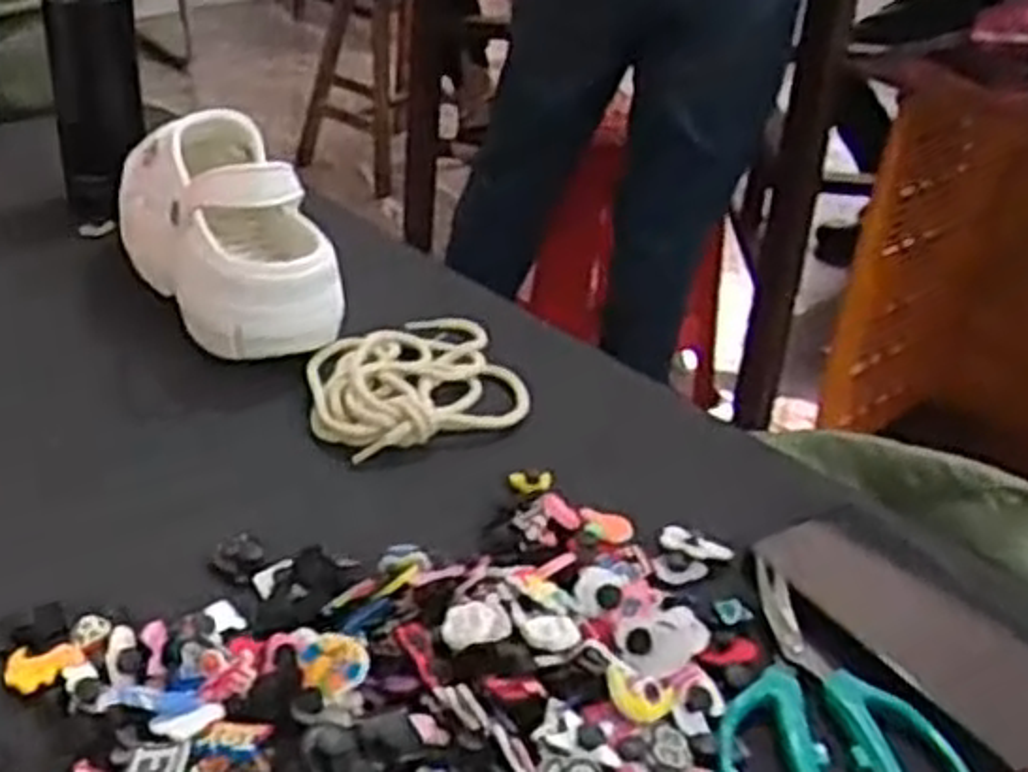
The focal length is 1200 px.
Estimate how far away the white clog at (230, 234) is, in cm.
76.8
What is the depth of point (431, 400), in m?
0.697
